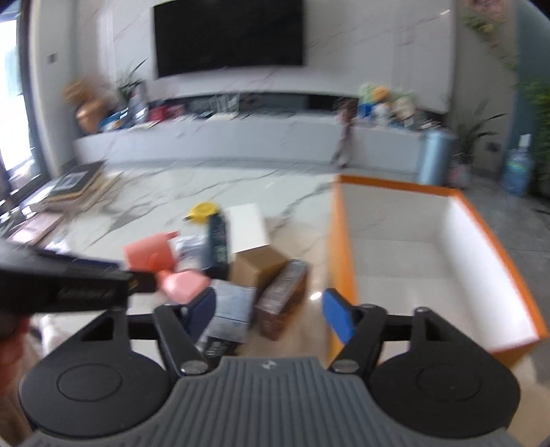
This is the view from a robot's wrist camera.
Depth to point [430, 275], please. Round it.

Roughly 0.4 m from the viewpoint.

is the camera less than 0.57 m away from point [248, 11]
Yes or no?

no

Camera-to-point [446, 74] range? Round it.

1.4 m.

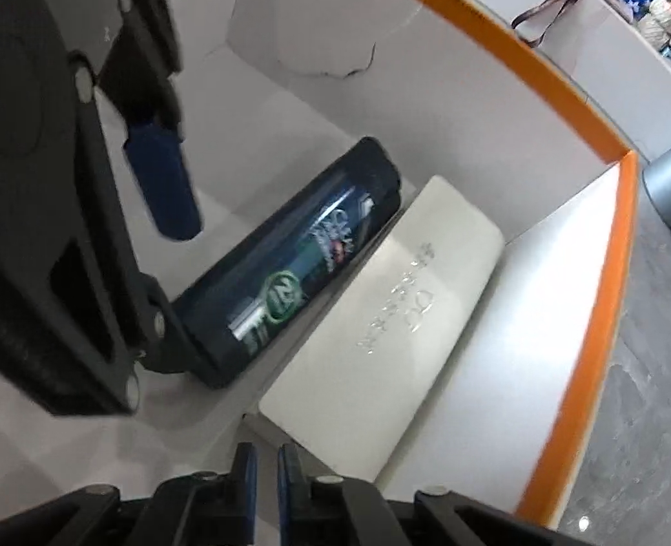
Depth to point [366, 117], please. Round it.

Roughly 0.3 m from the viewpoint.

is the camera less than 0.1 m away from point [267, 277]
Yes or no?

no

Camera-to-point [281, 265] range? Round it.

0.2 m.

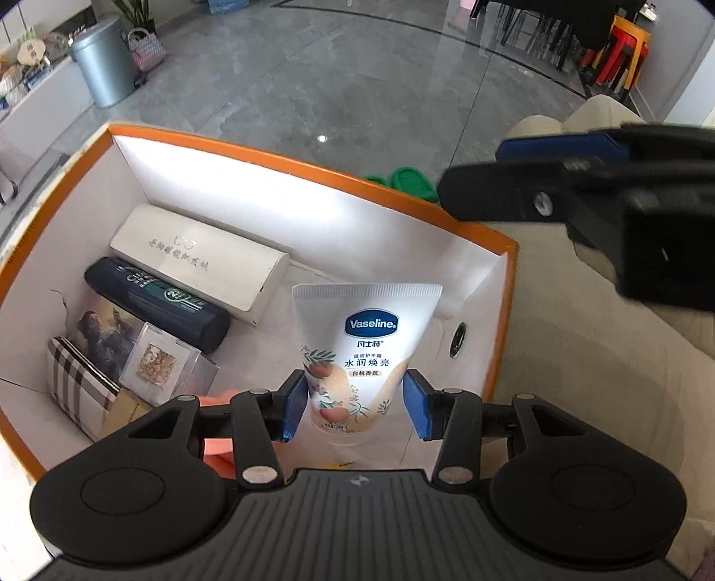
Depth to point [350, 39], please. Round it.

Roughly 1.3 m from the viewpoint.

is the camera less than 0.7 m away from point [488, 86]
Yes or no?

no

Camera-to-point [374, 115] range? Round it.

1.0 m.

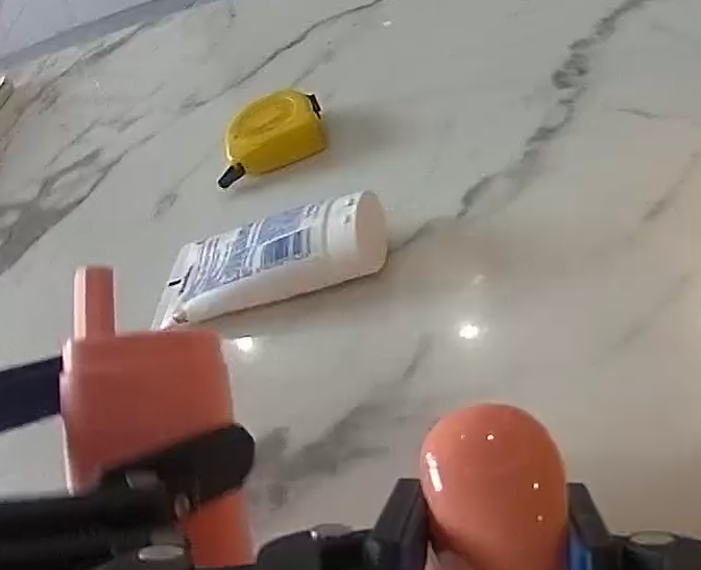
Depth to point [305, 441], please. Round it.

Roughly 0.3 m from the viewpoint.

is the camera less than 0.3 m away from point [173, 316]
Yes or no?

no

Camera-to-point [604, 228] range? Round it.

0.3 m.

